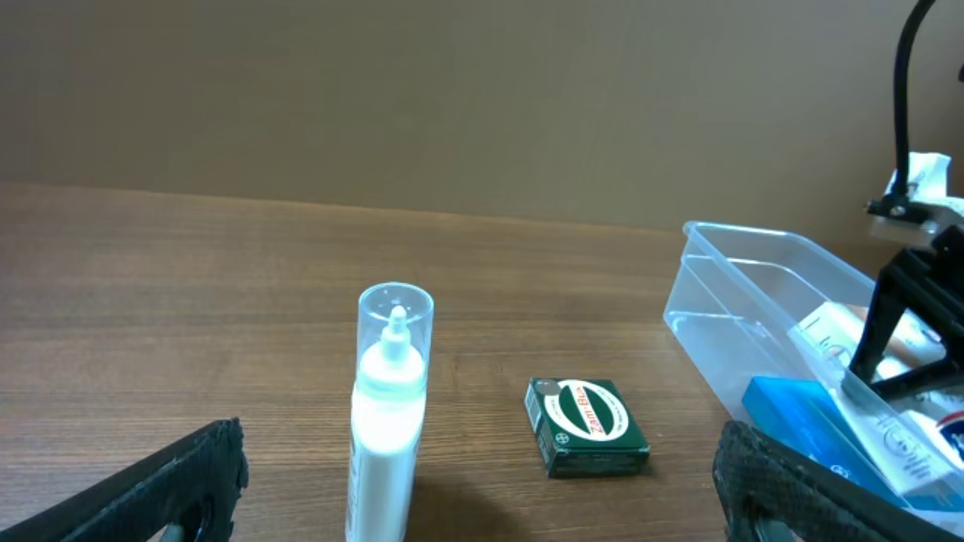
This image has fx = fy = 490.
- tool tip to the green box at [594, 444] along axis (meters): 0.150
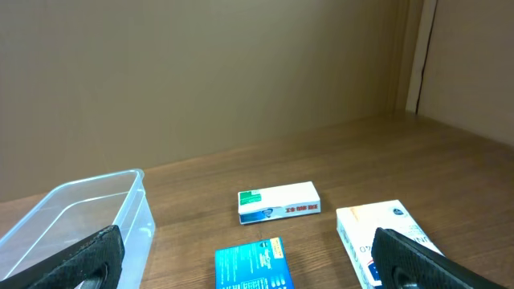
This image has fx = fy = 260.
- tool tip to the container at [93, 203] along axis (meters): 0.243
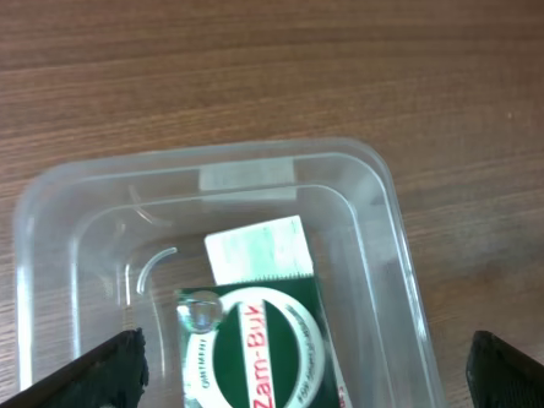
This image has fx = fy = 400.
- tool tip to the container at [117, 215] along axis (meters): 0.079
